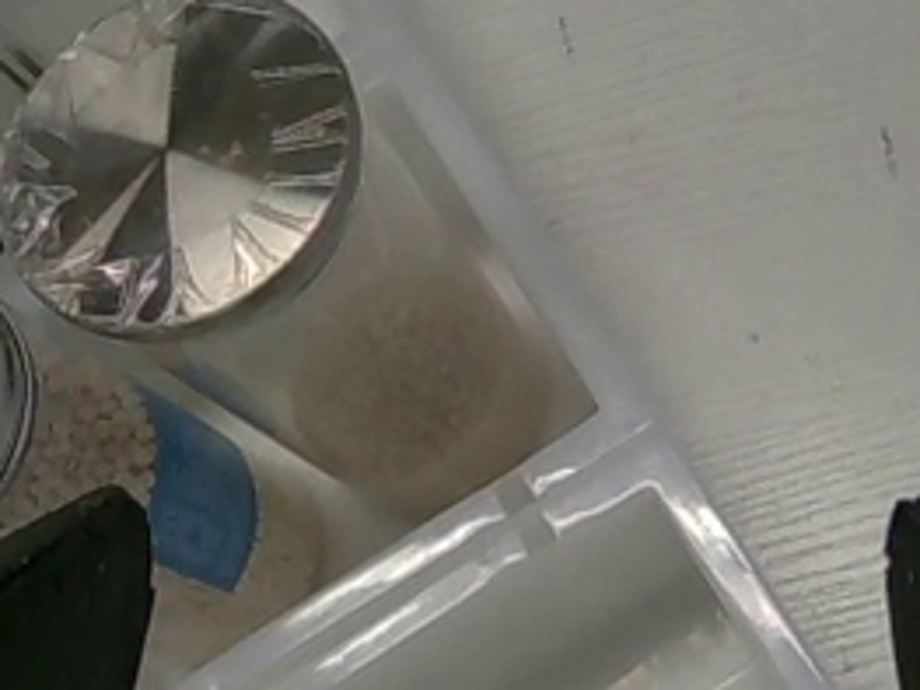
**distance from camera to the silver lid seen at <180, 152>?**
The silver lid seen at <180, 152> is at a depth of 240 millimetres.

**From this photo, how wide is the silver lid seen at <180, 152>?**
The real width of the silver lid seen at <180, 152> is roughly 69 millimetres.

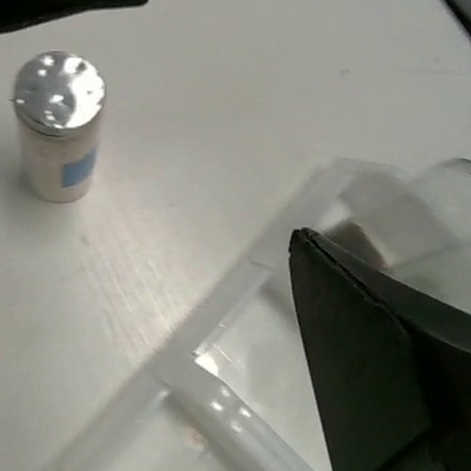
**distance from camera to the white silver-lidded cylinder?**
The white silver-lidded cylinder is at a depth of 357 millimetres.

**From this photo, how wide is the white silver-lidded cylinder?**
The real width of the white silver-lidded cylinder is roughly 51 millimetres.

